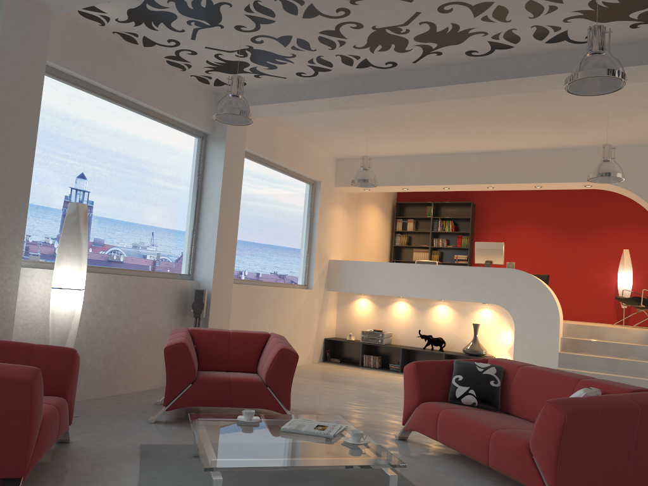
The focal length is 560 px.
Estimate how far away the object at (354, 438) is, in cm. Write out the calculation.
Opposite edges: (342, 436), (370, 441)
Physical span ~ 17.2 cm
Span in the image = sqrt((370 - 342)**2 + (441 - 436)**2) = 28 px
Depth = focal length * physical span / span in the image = 560 * 17.2 / 28 = 344.0 cm
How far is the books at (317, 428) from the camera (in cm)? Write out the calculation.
Opposite edges: (285, 424), (340, 432)
Physical span ~ 36.7 cm
Span in the image = sqrt((340 - 285)**2 + (432 - 424)**2) = 56 px
Depth = focal length * physical span / span in the image = 560 * 36.7 / 56 = 367.0 cm
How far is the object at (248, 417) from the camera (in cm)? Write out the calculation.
Opposite edges: (236, 418), (260, 418)
Physical span ~ 16.1 cm
Span in the image = 260 - 236 = 24 px
Depth = focal length * physical span / span in the image = 560 * 16.1 / 24 = 375.7 cm
